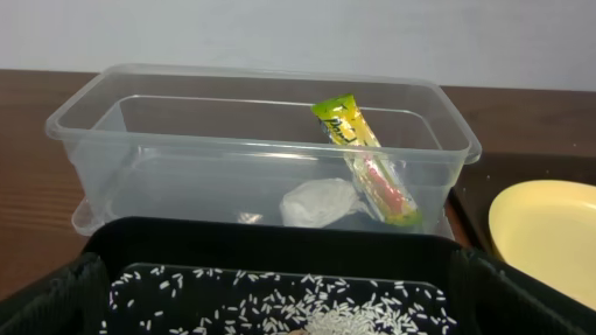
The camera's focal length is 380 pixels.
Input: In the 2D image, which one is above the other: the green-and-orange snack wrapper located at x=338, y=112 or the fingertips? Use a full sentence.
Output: In the 2D image, the green-and-orange snack wrapper located at x=338, y=112 is above the fingertips.
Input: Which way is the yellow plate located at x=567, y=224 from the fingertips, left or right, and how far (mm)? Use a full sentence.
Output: The TCP must translate sideways to align with the yellow plate located at x=567, y=224, by 261 mm to the right.
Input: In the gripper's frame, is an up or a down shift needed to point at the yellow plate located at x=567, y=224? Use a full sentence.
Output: To aim directly at the yellow plate located at x=567, y=224, the end effector must shift, in its own frame, down.
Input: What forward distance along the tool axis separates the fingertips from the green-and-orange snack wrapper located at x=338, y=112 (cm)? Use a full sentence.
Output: To be level with the green-and-orange snack wrapper located at x=338, y=112, the gripper must still advance 24.5 cm.
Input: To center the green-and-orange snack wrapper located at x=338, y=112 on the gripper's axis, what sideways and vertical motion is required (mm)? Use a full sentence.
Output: To center the green-and-orange snack wrapper located at x=338, y=112 on the tool axis, the gripper moves 57 mm to the right and 59 mm down.
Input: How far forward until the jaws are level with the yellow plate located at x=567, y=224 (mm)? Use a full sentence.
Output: The gripper's remaining advance to be level with the yellow plate located at x=567, y=224 is 196 mm.
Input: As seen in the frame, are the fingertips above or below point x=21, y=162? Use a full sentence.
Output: The fingertips appear below point x=21, y=162 in the frame.
